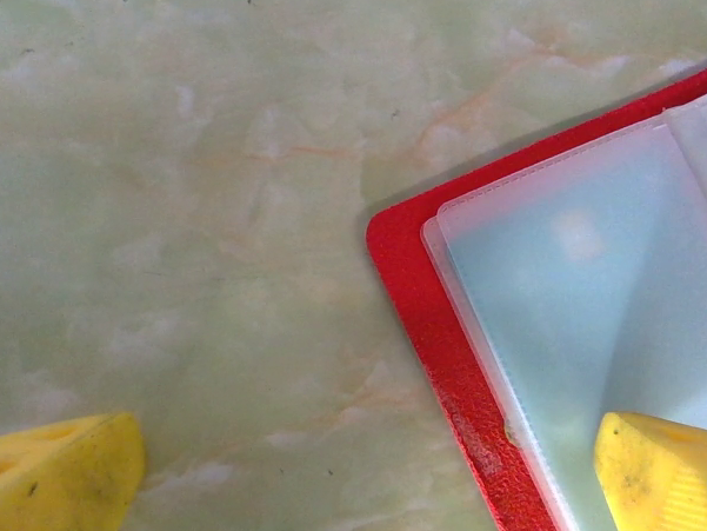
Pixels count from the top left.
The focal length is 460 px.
In the real scene, the spot at [662, 450] and the spot at [374, 117] are separated by 0.086 m, point to point.
The Euclidean distance from the spot at [42, 363] to the spot at [444, 154] measures 0.098 m.
The spot at [405, 419] appears at a camera distance of 0.100 m.
The distance from the camera to the spot at [374, 117] is 0.107 m.
Seen from the camera, the spot at [573, 152] lies at a depth of 0.108 m.
Seen from the camera, the spot at [444, 154] lies at a depth of 0.107 m.
